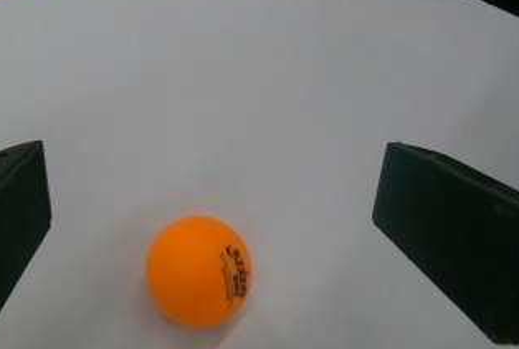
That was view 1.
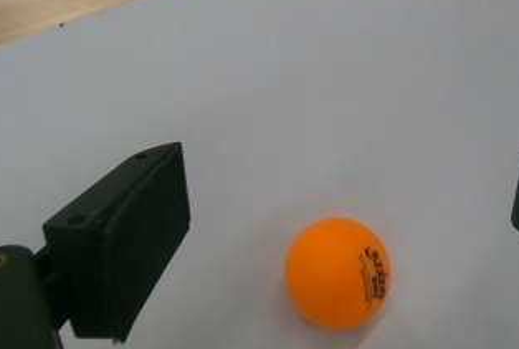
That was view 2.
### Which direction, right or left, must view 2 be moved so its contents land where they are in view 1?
left

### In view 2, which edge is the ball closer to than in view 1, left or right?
right

